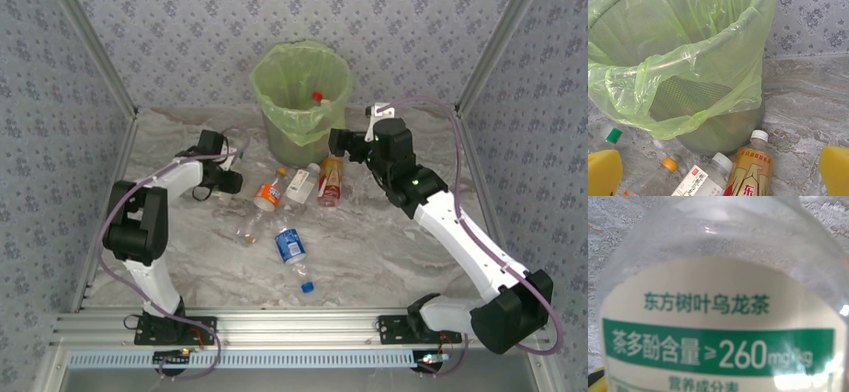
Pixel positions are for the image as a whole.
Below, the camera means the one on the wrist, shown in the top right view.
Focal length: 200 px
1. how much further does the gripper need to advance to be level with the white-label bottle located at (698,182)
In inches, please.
6.4
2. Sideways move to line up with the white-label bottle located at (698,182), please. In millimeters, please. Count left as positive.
32
